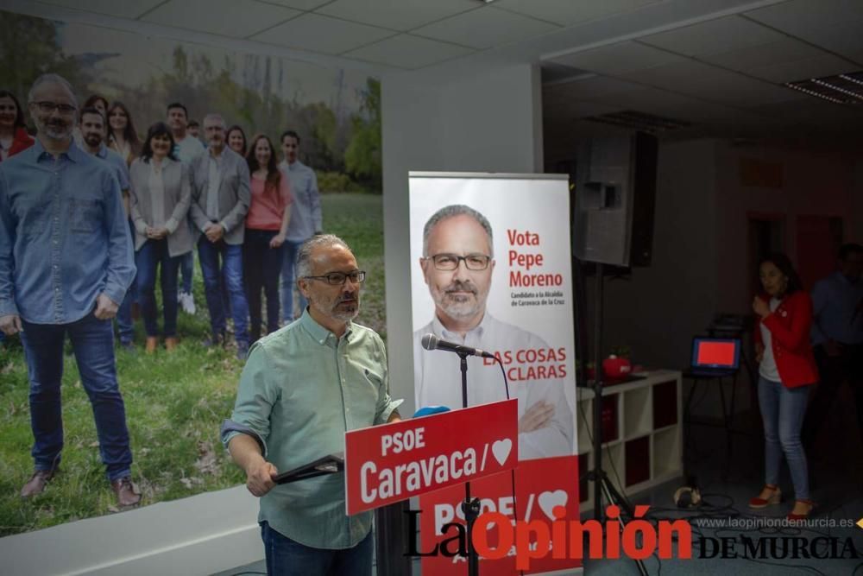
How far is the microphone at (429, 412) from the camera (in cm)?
211.1
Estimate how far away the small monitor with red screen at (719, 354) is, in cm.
596.5
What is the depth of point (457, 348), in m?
2.502
